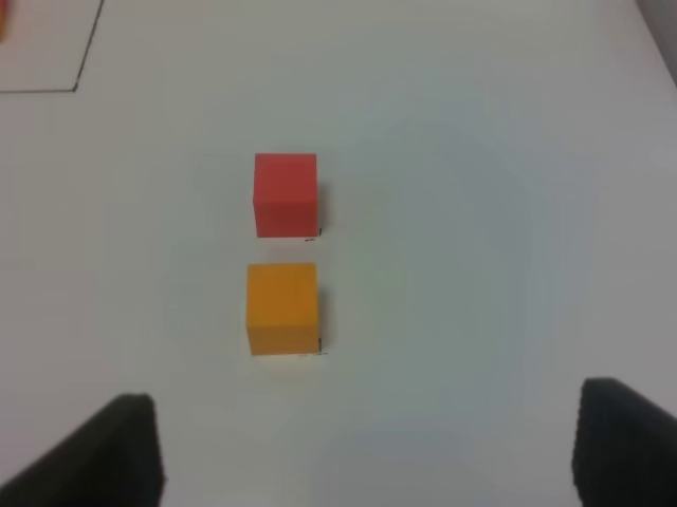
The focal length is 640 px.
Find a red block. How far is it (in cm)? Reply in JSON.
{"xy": [286, 176], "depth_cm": 41.9}
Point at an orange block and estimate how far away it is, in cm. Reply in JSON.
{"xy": [282, 319], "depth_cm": 36.0}
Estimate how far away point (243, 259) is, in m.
0.43
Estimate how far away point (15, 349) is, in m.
0.39
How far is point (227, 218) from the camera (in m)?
0.45
